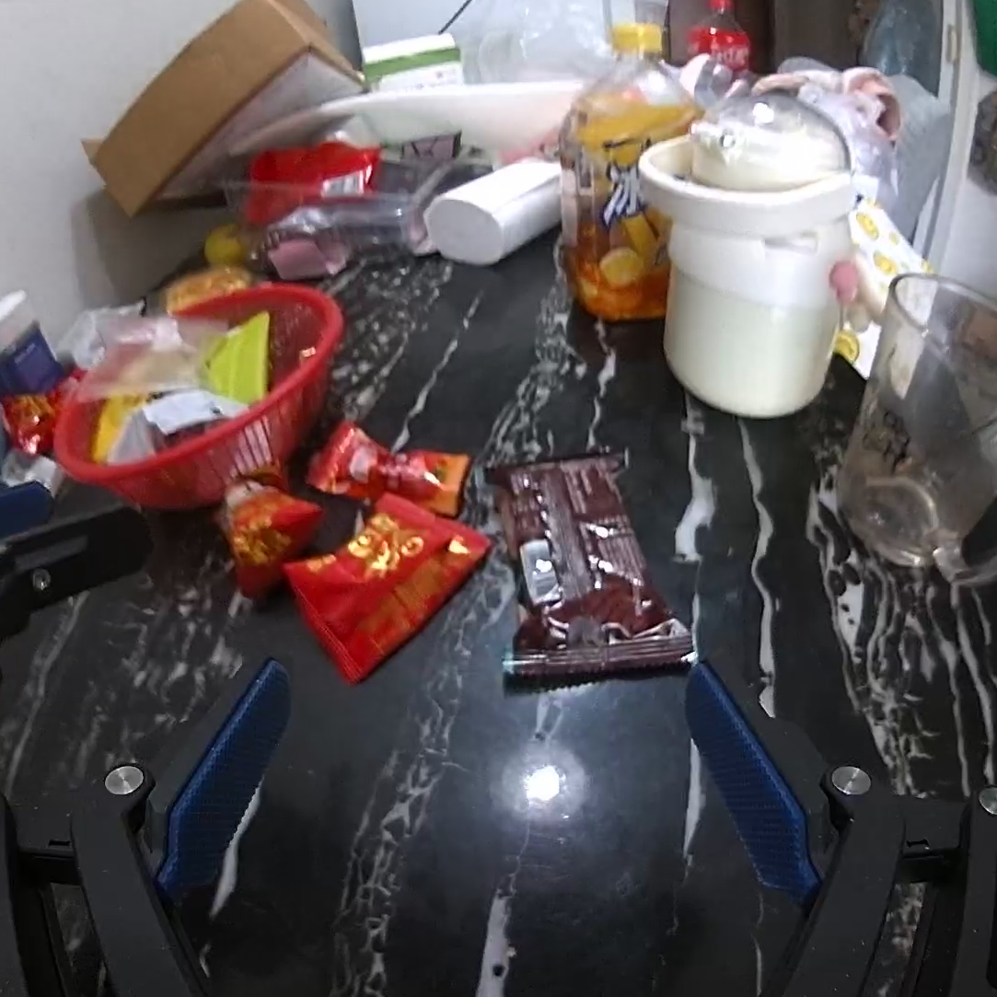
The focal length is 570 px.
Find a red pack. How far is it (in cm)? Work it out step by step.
Pixel: (364, 597)
Opposite edges: (360, 531), (425, 622)
Size in pixels = sqrt((425 - 360)**2 + (622 - 531)**2) = 112 px
Actual size ~ 4.4 cm
Depth = focal length * actual size / size in pixels = 570 * 4.4 / 112 = 22.4 cm
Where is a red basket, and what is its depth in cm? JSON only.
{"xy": [195, 471], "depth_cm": 23.4}
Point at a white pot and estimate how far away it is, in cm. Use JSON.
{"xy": [753, 322], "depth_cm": 23.4}
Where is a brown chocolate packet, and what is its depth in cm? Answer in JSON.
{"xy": [594, 613], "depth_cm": 19.1}
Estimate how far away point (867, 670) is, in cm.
17.9
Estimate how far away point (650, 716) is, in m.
0.183
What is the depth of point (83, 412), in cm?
27.3
